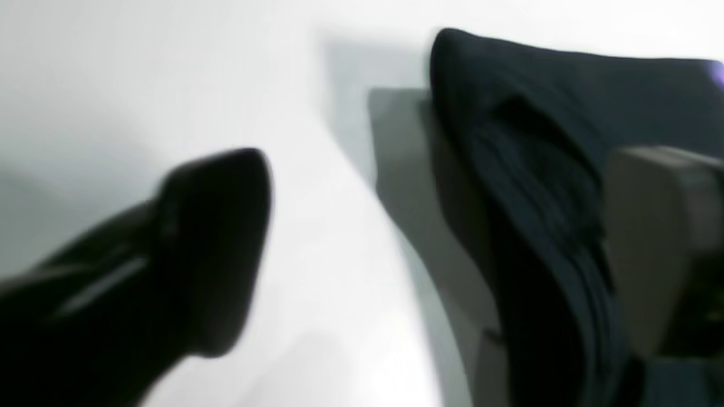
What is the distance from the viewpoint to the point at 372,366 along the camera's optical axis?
0.573 feet

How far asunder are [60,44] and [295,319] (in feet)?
0.38

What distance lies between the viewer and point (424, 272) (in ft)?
0.62

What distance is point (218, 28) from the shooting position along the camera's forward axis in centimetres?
18.9

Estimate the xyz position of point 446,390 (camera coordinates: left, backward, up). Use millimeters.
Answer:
(-31, -180, -68)

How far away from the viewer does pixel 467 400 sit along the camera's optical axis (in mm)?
181

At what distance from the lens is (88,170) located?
163 mm

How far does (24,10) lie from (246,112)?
7.1 cm

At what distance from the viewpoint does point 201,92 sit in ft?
0.59

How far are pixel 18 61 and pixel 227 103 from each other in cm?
5.9

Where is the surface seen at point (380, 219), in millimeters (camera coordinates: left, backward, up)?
(-8, -190, -6)

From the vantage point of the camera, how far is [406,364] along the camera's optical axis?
179mm

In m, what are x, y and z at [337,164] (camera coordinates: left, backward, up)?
(0.008, -0.190, 0.015)

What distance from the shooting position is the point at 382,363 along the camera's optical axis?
0.18 metres

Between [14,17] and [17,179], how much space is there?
5.3 cm

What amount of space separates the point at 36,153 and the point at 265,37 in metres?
0.08

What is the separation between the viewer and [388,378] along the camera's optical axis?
0.17 metres

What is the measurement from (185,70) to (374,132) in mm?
70

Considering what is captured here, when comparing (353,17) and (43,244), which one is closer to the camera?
(43,244)
